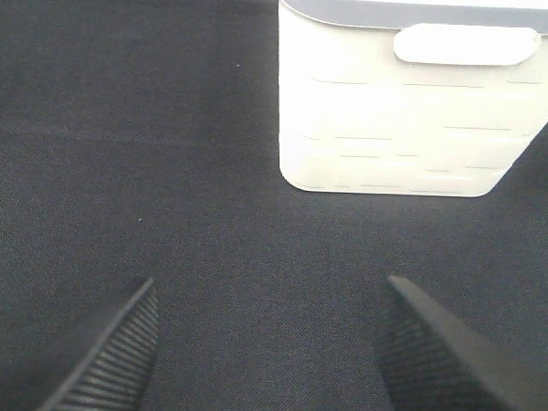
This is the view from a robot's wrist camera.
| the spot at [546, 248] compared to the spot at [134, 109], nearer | the spot at [546, 248] |
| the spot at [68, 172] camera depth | 38.3 cm |
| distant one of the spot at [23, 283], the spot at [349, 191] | the spot at [349, 191] |
